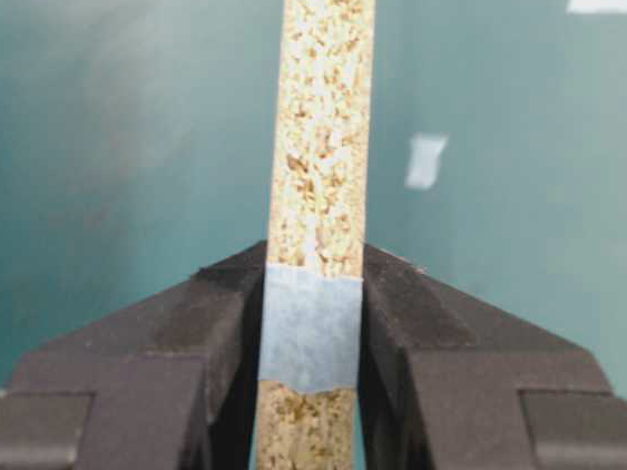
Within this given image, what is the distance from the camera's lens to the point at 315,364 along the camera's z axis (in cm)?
11.2

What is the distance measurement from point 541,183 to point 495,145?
0.021 meters

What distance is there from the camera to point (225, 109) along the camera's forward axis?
251mm

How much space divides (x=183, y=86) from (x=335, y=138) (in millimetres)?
148

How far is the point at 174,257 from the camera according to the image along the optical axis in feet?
0.777

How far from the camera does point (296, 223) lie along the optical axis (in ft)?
0.379

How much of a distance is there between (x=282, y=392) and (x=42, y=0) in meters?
0.203

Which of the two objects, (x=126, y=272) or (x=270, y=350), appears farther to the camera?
(x=126, y=272)

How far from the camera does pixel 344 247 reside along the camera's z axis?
4.53 inches

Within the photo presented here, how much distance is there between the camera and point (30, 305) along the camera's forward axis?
0.754ft

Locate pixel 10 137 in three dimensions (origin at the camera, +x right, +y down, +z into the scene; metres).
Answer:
(-0.105, -0.034, 0.242)

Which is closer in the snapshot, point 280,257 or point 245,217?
point 280,257

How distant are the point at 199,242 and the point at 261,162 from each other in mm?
36

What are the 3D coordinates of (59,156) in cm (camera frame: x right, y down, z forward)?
(-8.8, -2.7, 24.1)

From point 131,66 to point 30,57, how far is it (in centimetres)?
3.6

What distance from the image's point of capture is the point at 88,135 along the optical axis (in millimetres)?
244

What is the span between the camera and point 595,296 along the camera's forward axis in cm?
24.7

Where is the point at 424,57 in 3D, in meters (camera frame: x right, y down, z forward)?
(0.041, -0.066, 0.263)

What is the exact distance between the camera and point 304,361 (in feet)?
0.369

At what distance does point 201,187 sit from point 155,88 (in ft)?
0.133

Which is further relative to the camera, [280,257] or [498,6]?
[498,6]
